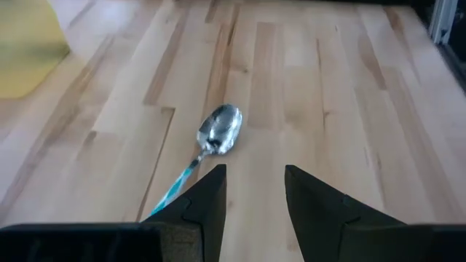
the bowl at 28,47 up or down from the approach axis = Up.
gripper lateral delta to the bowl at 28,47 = 0.258 m left.
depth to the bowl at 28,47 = 0.278 m.
